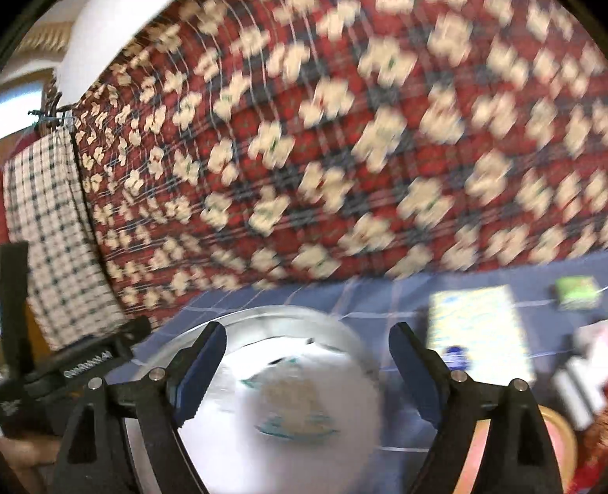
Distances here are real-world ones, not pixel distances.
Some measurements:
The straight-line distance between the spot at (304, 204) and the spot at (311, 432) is 11.9 inches.
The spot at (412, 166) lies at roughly 11.5 inches from the camera.
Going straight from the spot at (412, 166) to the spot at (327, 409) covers 12.1 inches.
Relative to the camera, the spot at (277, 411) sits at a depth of 6.7 inches.
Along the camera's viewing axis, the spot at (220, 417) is 7.8 inches out.
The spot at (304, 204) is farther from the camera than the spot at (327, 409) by 7.1 inches.
